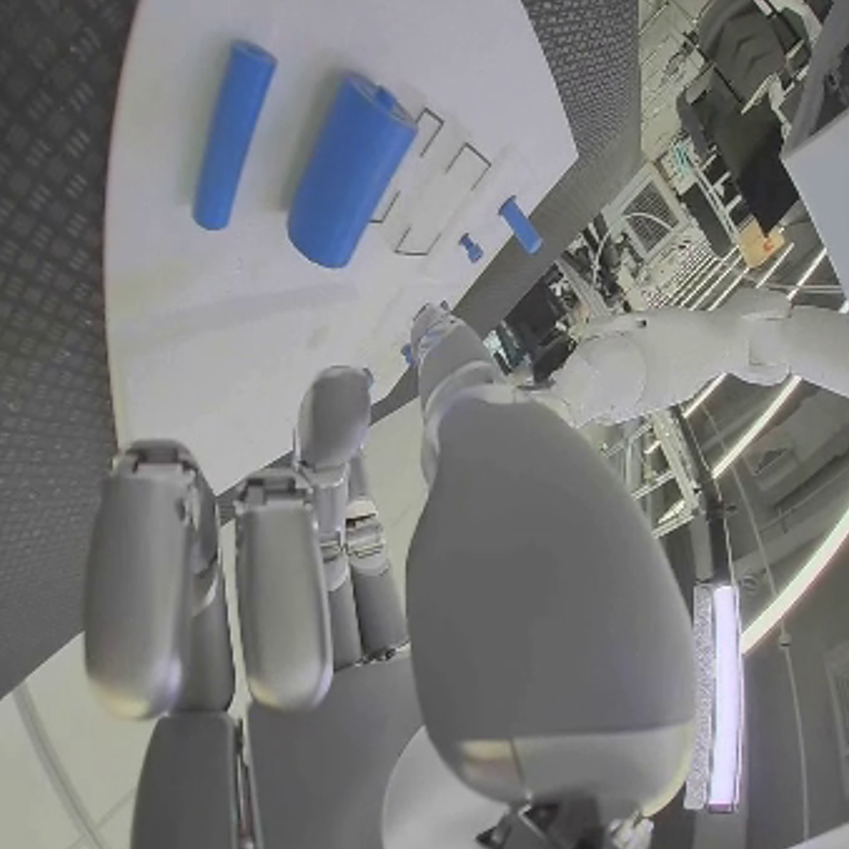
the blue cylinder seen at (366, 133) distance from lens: 0.098 metres
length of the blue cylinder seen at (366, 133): 0.063 metres
